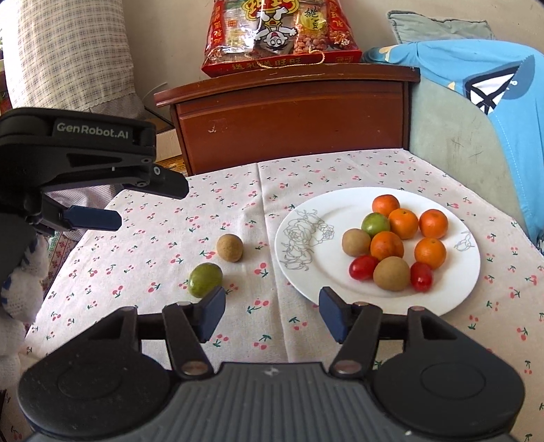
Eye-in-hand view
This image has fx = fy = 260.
Relative to the camera, the white plate at pixel column 463, row 286 sits at a depth of 16.4 cm.
The camera's distance to the brown fruit at pixel column 230, row 247 comes out to 24.5 cm.
Point column 212, row 114 sits 44.0 cm from the camera.
The straight-line distance between point column 414, row 161 and the green fruit at pixel column 206, row 279 is 39.6 cm.
The green fruit at pixel column 206, row 279 appears at a camera distance of 21.2 cm.
In camera coordinates, point column 224, row 116 has a depth of 44.2 cm.
Looking through the camera, point column 186, row 113 is about 43.8 cm away.
